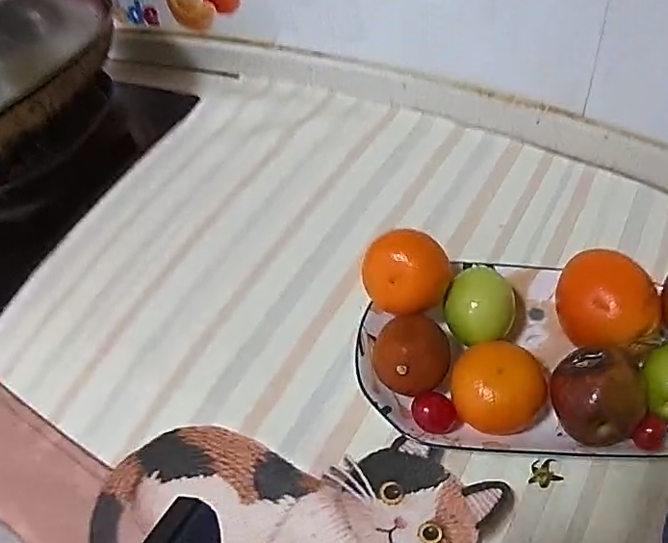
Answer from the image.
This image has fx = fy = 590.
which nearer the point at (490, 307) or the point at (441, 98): the point at (490, 307)
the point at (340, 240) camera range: 52.3 centimeters
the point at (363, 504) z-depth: 37.1 centimeters
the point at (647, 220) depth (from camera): 49.8 centimeters
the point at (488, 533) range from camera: 34.5 centimeters
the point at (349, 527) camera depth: 36.1 centimeters
